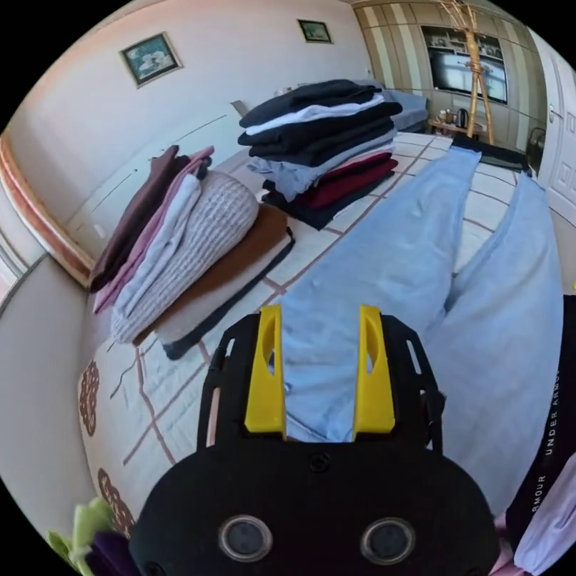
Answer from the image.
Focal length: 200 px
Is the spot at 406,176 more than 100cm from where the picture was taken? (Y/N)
N
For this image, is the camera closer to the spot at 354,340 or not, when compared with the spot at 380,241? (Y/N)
Y
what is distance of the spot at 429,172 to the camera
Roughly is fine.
62cm
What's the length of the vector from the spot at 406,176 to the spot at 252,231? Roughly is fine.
65cm
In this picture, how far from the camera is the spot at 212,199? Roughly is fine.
37cm
